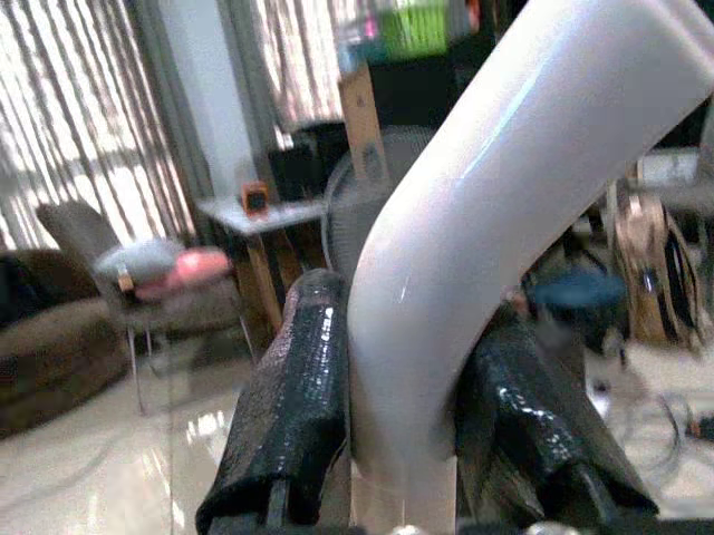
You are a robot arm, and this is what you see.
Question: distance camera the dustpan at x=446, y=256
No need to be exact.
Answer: Roughly 6 cm from the viewpoint.

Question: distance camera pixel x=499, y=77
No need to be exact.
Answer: Roughly 6 cm from the viewpoint.

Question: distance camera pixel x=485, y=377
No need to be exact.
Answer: Roughly 6 cm from the viewpoint.

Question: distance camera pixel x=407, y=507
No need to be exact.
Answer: Roughly 8 cm from the viewpoint.

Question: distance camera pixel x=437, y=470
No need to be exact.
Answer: Roughly 8 cm from the viewpoint.

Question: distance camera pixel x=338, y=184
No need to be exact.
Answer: Roughly 84 cm from the viewpoint.

